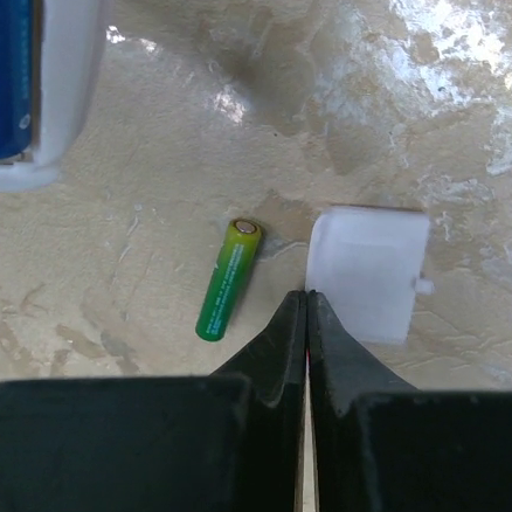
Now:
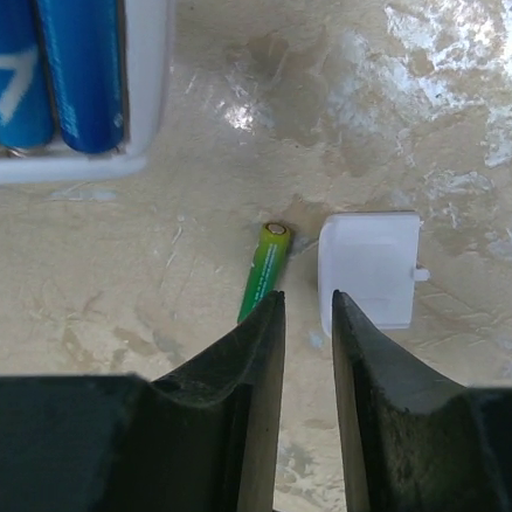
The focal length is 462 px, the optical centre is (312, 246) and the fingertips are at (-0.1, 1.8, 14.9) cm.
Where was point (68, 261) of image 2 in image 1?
[5, 247]
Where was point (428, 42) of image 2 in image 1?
[434, 25]
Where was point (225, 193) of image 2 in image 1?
[190, 182]
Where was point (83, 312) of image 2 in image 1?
[21, 306]
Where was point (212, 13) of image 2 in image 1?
out of view
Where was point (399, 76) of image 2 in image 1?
[398, 62]
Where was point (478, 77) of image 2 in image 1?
[488, 71]
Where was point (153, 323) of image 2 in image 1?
[102, 322]
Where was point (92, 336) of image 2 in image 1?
[31, 332]
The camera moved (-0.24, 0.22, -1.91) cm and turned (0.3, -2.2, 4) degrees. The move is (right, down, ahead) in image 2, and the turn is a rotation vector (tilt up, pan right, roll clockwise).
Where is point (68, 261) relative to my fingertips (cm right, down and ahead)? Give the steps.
Match in image 1: (5, 247)
Lens distortion: small
With the camera's turn undone = (5, 247) rotated by (-0.3, 2.2, -4) degrees = (31, 270)
Shift in x = 31 - 68 = -37 px
Pixels from centre = 31 - 312 = -281 px
Depth = (focal length * move right - pixels from centre * move ahead) / shift = (462 * (-0.24) - (-281) * (-1.91)) / (-37) = (-110.88 - 536.71) / (-37) = -647.59 / (-37) = 17.5 cm
Right of the camera = (x - centre x) * depth / focal length = (68 - 312) * 17.5 / 462 = -9.2 cm
Down from the camera = (y - centre y) * depth / focal length = (261 - 246) * 17.5 / 462 = 0.6 cm
From the fingertips = (right, down, depth) - fingertips = (-9.2, 0.6, 17.5) - (-0.1, 1.8, 14.9) = (-9.1, -1.2, 2.6) cm
Between the fingers? no
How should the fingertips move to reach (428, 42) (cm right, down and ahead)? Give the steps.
Match in image 1: (434, 25)
Lens distortion: small
With the camera's turn undone = (434, 25) rotated by (-0.3, 2.2, -4) degrees = (437, 17)
Shift in y = 17 - 42 = -25 px
Pixels from centre = 17 - 246 = -229 px
Depth = (focal length * move down - pixels from centre * move ahead) / shift = (462 * 0.22 - (-229) * (-1.91)) / (-25) = (101.64 - 437.39) / (-25) = -335.75 / (-25) = 13.4 cm
Right of the camera = (x - centre x) * depth / focal length = (428 - 312) * 13.4 / 462 = 3.4 cm
Down from the camera = (y - centre y) * depth / focal length = (42 - 246) * 13.4 / 462 = -5.9 cm
From the fingertips = (right, down, depth) - fingertips = (3.4, -5.9, 13.4) - (-0.1, 1.8, 14.9) = (3.5, -7.7, -1.5) cm
Between the fingers? no
